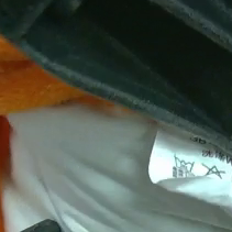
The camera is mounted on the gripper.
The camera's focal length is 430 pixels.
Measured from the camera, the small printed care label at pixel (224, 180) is 0.101 metres away.
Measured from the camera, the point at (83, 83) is 0.082 metres away.
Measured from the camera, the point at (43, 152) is 0.132 metres away.
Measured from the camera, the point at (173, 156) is 0.105 metres away.
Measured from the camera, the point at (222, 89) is 0.090 metres away.
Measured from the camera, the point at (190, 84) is 0.091 metres away.
